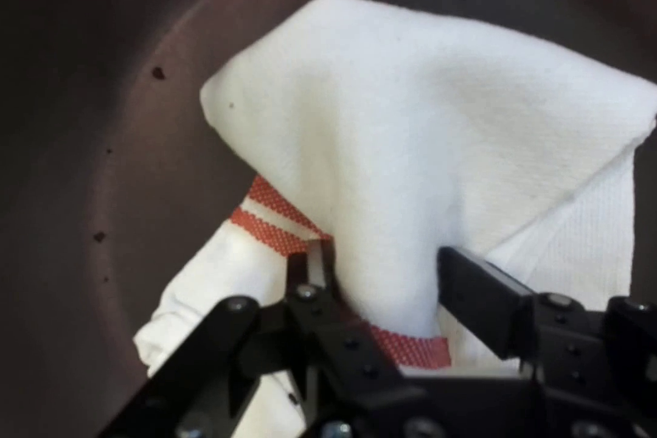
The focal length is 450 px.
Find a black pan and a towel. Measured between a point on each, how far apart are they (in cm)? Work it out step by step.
Black pan: pixel (173, 152), depth ~ 16.9 cm
Towel: pixel (398, 121), depth ~ 13.2 cm
Gap across the image ~ 7.7 cm
Depth gap = 16.9 - 13.2 = 3.7 cm
Total distance = sqrt(gap across the image**2 + depth gap**2) = sqrt(7.7**2 + 3.7**2) = 8.5 cm
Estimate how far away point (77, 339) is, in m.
0.179
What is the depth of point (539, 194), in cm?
14.2
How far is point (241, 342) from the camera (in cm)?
10.4
